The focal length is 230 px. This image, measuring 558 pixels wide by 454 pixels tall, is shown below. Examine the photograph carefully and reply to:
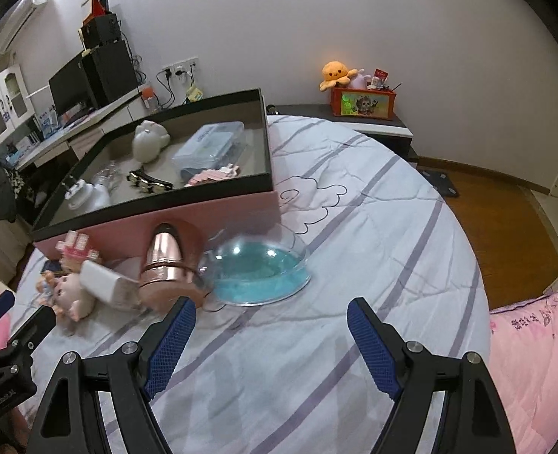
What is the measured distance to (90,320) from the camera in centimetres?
13.7

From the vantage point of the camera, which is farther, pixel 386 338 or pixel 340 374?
pixel 340 374

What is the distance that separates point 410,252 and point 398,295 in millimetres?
40

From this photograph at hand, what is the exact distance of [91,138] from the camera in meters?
0.836

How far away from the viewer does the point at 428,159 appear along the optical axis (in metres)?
1.373

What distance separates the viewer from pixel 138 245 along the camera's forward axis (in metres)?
0.171

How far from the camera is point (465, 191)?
4.011 feet

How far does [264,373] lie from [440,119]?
1694 millimetres

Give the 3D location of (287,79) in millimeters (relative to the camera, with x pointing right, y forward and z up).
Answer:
(56, 1132, 839)

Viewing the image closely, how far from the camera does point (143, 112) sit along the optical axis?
1111mm

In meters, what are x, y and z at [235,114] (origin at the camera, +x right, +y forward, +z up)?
(-0.062, 0.315, 0.168)

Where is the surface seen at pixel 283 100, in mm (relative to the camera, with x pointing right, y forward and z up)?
(34, 1232, 745)

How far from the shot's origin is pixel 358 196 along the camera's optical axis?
203 millimetres

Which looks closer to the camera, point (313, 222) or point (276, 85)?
point (313, 222)

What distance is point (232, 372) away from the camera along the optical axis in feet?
0.376

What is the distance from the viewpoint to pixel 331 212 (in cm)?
19.2

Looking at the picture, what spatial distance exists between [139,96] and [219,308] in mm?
1466

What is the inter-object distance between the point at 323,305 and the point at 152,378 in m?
0.108

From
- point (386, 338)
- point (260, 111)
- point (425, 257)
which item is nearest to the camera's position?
point (386, 338)

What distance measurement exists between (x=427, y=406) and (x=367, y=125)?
3.825 ft

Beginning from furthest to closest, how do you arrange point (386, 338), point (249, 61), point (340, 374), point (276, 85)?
1. point (276, 85)
2. point (249, 61)
3. point (340, 374)
4. point (386, 338)

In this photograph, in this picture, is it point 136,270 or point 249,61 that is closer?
point 136,270

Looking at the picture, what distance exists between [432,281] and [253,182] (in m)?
0.143
